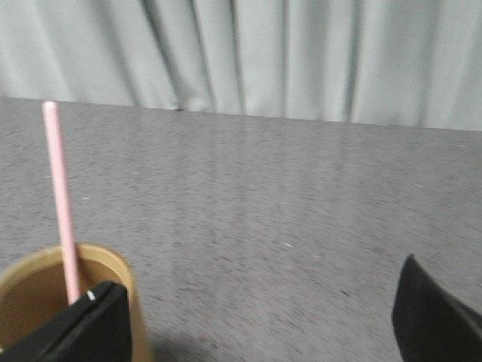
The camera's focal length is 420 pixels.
Aligning the fingers with the pale pink chopstick, as seen in the wrist camera, takes a vertical move of 2.8 centimeters up.
The remaining forward travel before the fingers are even with the pale pink chopstick is 15.3 centimeters.
Aligning the TCP with the pale pink chopstick requires a shift to the left.
